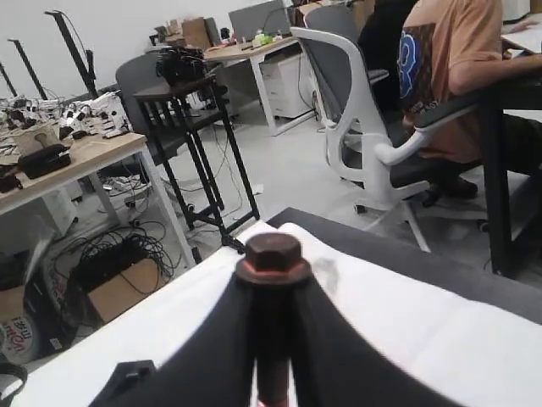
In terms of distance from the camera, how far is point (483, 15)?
3.603 ft

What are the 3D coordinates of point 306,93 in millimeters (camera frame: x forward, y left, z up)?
(3778, -324, 833)

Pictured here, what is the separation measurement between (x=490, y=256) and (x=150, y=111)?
1.781 meters

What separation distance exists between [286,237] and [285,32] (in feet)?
12.691

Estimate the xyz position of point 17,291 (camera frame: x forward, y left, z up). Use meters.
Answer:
(1.623, 0.982, -0.409)

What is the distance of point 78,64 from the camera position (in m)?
1.907

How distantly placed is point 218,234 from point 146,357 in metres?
1.812

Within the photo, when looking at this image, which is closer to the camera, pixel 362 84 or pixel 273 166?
pixel 362 84

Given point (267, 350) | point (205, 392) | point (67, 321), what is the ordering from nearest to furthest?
point (205, 392) → point (267, 350) → point (67, 321)

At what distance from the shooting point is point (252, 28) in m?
3.717

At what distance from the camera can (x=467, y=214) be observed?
5.867 ft

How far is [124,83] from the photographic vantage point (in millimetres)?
2511

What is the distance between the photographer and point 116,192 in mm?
3240

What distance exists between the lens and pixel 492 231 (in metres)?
1.416

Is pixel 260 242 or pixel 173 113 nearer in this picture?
pixel 260 242

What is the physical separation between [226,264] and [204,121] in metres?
1.483

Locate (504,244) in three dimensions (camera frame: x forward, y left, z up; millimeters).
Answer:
(1409, -783, -198)

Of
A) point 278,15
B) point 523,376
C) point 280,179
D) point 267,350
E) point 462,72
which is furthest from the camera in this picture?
point 278,15

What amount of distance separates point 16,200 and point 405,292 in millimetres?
1418

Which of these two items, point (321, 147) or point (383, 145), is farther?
point (321, 147)

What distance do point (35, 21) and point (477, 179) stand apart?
323.3 cm

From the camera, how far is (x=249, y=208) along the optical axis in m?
2.520

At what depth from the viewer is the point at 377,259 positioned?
0.631 metres
